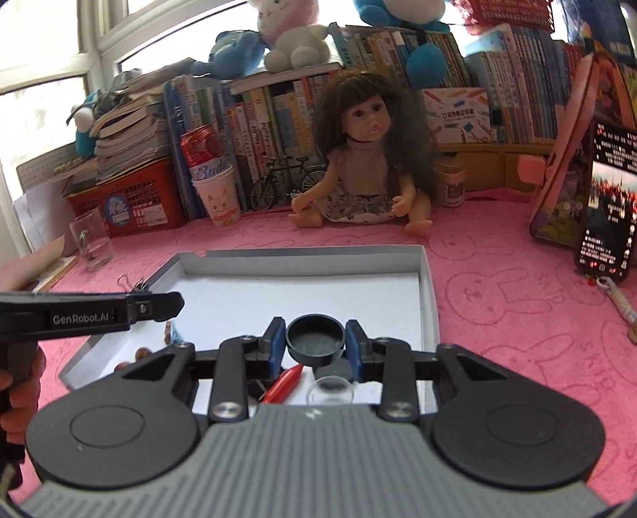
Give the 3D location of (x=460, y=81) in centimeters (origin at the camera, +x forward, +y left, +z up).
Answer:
(43.5, -26.9, 32.1)

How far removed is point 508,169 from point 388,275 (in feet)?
1.105

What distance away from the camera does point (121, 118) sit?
0.483 metres

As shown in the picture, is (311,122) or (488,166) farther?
(311,122)

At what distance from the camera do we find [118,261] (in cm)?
48.4

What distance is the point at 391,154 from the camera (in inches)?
15.38

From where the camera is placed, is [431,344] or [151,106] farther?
[151,106]

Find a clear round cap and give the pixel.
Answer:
[331,389]

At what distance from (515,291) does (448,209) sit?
21.9 centimetres

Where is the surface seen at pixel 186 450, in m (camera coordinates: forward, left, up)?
(0.042, 0.023, -0.036)

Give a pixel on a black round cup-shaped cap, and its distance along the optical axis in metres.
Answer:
(315, 339), 0.154 metres

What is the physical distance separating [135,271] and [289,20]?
0.556 m

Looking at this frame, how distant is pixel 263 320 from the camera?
273 mm

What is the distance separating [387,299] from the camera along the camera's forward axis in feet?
0.880

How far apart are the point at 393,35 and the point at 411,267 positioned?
1.444 ft

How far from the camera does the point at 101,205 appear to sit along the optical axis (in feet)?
1.973

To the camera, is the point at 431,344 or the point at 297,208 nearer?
the point at 431,344

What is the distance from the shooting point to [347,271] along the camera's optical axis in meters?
0.311

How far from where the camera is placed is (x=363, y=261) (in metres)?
0.302
